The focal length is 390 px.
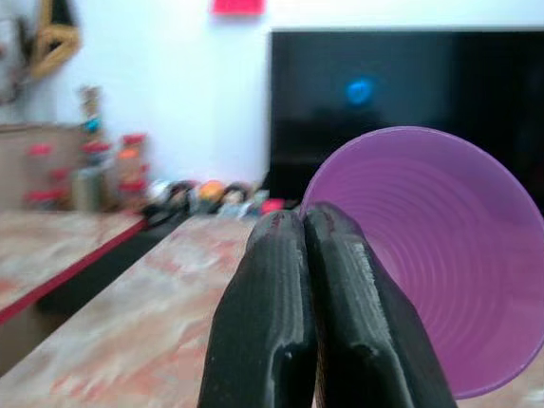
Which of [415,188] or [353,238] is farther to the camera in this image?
[415,188]

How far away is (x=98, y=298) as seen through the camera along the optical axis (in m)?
0.51

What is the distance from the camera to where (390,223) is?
15.2 centimetres

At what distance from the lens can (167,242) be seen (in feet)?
2.40

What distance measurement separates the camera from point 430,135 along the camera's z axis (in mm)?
119

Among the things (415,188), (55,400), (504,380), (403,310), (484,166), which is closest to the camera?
(403,310)

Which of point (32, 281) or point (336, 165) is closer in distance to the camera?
point (336, 165)

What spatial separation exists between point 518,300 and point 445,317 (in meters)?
0.03

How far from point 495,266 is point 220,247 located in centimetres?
60.2

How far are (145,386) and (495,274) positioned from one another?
1.102 ft

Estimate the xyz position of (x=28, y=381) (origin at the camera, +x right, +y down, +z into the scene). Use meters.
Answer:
(-0.230, 0.168, 0.360)

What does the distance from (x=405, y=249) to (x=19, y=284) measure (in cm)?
58.3

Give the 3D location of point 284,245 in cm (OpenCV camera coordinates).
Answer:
(0.2, 0.8, 7.2)

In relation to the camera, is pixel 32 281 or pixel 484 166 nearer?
pixel 484 166

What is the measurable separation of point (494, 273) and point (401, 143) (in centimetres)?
5.2

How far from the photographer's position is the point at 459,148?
0.390ft

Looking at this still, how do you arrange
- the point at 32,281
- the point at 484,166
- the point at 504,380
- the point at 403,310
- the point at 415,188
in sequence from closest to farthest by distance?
the point at 403,310
the point at 504,380
the point at 484,166
the point at 415,188
the point at 32,281

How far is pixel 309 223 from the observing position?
0.09m

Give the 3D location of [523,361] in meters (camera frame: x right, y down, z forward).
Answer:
(0.065, 0.041, 0.098)

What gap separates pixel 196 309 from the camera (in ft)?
1.60

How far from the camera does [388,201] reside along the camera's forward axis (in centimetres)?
14.7

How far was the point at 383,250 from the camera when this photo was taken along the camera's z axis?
15.5 cm

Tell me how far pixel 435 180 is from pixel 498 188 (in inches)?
0.80
